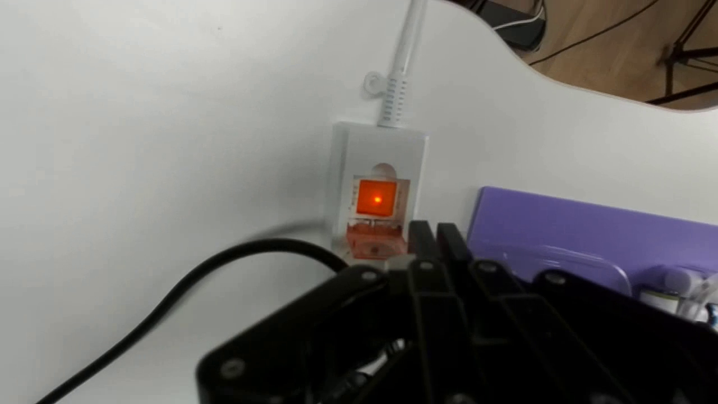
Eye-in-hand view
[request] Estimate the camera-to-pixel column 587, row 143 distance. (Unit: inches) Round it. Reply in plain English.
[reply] The depth is 11 inches.
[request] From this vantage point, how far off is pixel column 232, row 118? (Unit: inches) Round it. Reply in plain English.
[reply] Close to 9 inches.
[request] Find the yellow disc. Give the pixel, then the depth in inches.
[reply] This photo doesn't show any yellow disc.
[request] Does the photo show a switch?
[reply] Yes.
